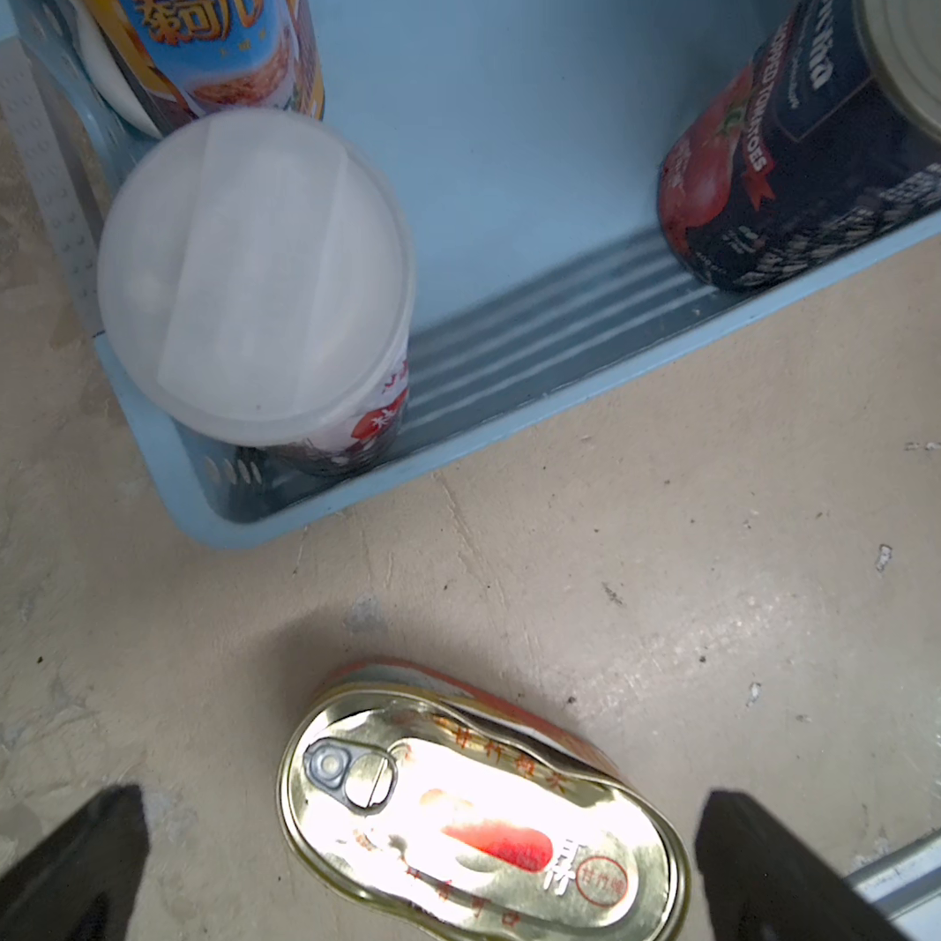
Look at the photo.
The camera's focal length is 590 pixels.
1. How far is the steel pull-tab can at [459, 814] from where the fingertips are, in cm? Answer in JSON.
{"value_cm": 11.8}
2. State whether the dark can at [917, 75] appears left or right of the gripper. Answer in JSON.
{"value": "right"}
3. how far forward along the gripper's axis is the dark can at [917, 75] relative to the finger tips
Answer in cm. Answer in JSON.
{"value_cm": 10.7}
